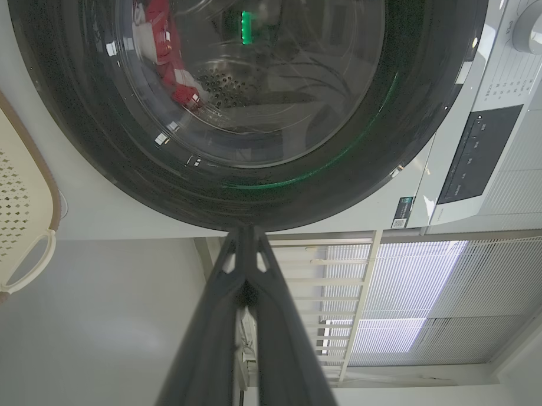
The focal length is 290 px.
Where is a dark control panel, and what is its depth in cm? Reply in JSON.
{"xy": [482, 152], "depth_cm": 40.2}
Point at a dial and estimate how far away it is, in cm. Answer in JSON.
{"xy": [540, 26], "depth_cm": 29.3}
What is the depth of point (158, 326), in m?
1.065
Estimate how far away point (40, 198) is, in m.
0.440
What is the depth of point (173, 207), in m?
0.406
